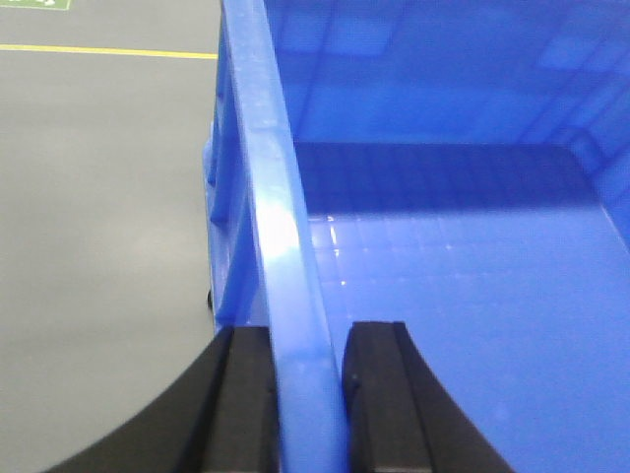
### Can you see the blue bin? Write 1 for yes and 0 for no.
1

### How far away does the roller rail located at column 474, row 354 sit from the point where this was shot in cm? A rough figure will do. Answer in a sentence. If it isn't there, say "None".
None

